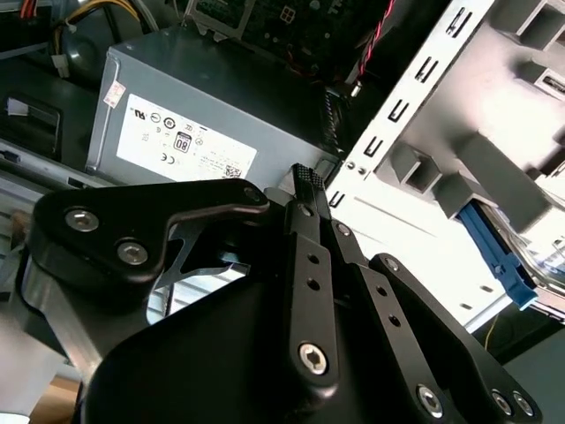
[request] What distance is there between the power supply at [221, 97] and the disk at [499, 257]?
A) 2.5 centimetres
B) 11.8 centimetres
C) 25.9 centimetres
D) 5.4 centimetres
[reply] C
[request] Measured from the camera, is the disk at [499, 257] farther than the power supply at [221, 97]?
A) Yes
B) No
[reply] A
[request] Does point [354, 114] or point [108, 312] sit farther from the camera?
A) point [354, 114]
B) point [108, 312]
[reply] A
[request] distance from camera to point [283, 54]?
A) 18.4 centimetres
B) 30.1 centimetres
C) 49.1 centimetres
[reply] B
[request] Determine whether point [484, 61] or point [388, 50] is closer to the camera.
A) point [388, 50]
B) point [484, 61]
[reply] A
[request] Point [487, 235] is less than 18 centimetres from camera, true?
A) Yes
B) No
[reply] B
[request] Camera distance of point [263, 54]?
A) 8.9 centimetres
B) 55.3 centimetres
C) 16.4 centimetres
D) 30.1 centimetres
[reply] D
